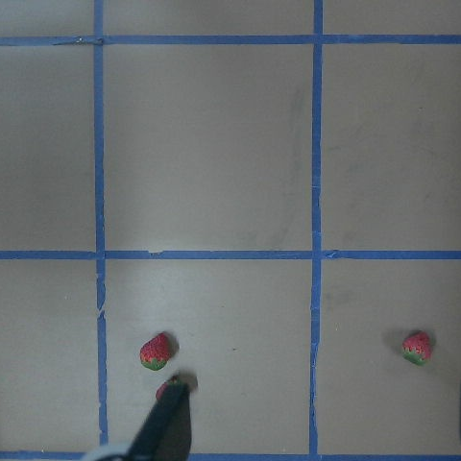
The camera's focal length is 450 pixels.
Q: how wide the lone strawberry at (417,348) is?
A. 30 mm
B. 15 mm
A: A. 30 mm
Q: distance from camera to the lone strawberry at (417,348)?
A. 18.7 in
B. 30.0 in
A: A. 18.7 in
